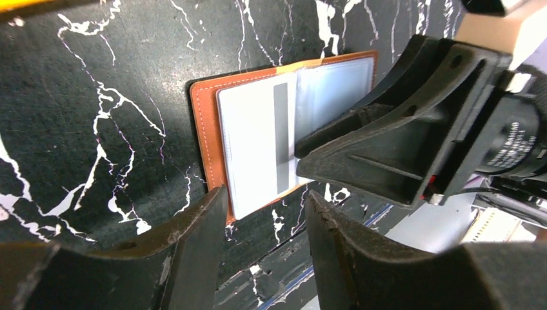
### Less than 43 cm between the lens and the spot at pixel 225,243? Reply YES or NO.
YES

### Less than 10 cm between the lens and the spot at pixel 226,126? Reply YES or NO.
NO

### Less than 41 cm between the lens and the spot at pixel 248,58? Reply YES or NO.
YES

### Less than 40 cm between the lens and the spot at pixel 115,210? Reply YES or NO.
YES

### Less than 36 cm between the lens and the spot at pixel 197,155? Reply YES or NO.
YES

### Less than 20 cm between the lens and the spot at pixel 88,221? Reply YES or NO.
YES

